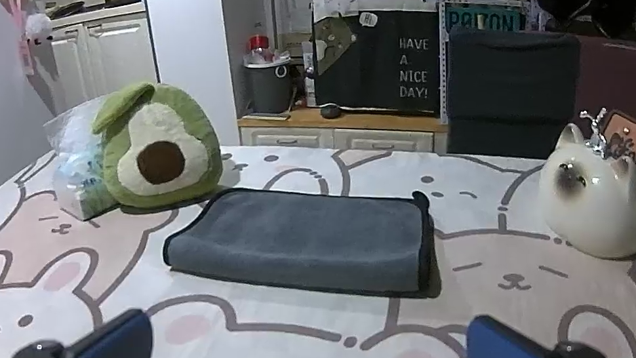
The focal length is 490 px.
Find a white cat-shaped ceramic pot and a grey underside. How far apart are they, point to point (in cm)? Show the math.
White cat-shaped ceramic pot: pixel (597, 201), depth ≈ 48.4 cm
Grey underside: pixel (254, 237), depth ≈ 58.9 cm
Difference across the image ≈ 39.5 cm
Depth difference = 58.9 − 48.4 = 10.5 cm
Straight-line distance = √(difference across the image² + depth difference²) = √(39.5² + 10.5²) = 40.9 cm
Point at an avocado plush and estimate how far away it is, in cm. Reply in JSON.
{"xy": [160, 142], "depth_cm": 66.7}
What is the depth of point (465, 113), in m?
1.319
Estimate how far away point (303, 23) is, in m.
2.606
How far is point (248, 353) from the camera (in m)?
0.438
